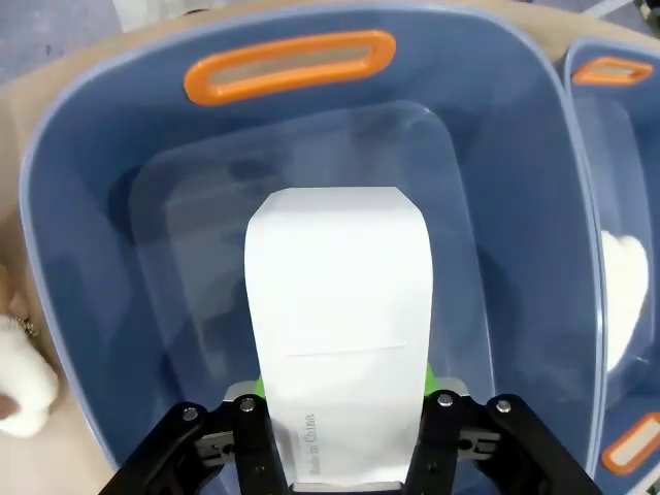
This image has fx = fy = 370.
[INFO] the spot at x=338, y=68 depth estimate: 0.143 meters
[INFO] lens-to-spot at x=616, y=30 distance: 0.243 meters
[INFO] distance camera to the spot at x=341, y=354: 0.094 meters
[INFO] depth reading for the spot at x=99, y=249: 0.135 meters
